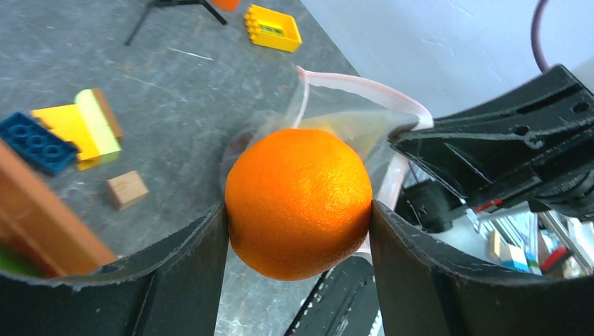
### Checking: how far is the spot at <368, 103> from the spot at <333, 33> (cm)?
about 59.6 cm

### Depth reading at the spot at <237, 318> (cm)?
about 37.3 cm

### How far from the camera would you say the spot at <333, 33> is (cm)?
about 75.8 cm

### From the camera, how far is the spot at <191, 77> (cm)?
about 46.8 cm

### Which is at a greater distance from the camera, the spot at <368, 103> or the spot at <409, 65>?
the spot at <409, 65>

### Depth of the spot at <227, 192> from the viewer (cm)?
about 13.3 cm

